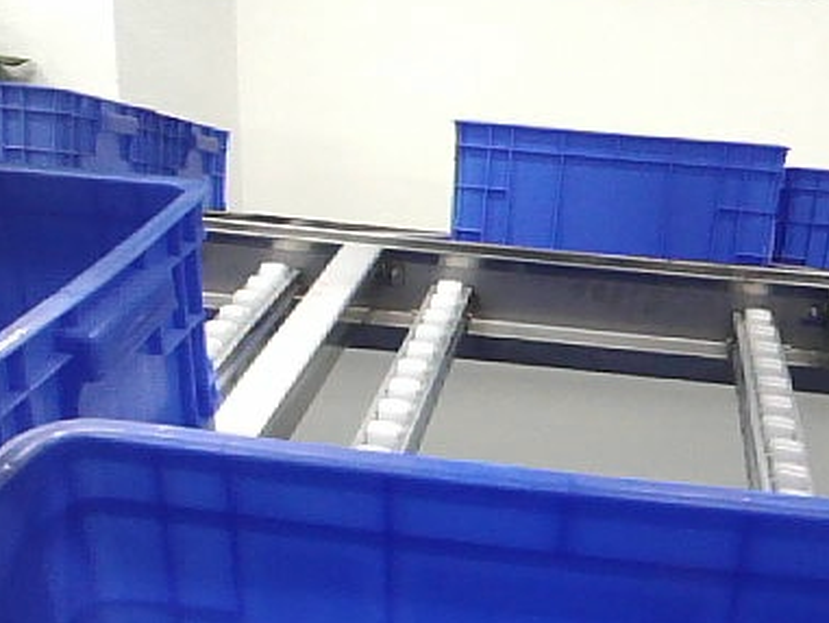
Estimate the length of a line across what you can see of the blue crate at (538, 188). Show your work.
Real size ≈ 42.6 cm
Edges: (455, 181), (776, 206)
Apparent size = √((776 − 455)² + (206 − 181)²) = 322 px
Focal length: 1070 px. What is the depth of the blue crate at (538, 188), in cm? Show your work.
Depth = focal length × real size / apparent size = 1070 × 42.6 / 322 = 141.6 cm
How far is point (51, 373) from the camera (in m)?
0.53
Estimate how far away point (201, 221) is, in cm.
70.4
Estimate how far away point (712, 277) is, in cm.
106.8
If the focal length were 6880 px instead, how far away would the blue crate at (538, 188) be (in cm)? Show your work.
Depth = focal length × real size / apparent size = 6880 × 42.6 / 322 = 910.2 cm
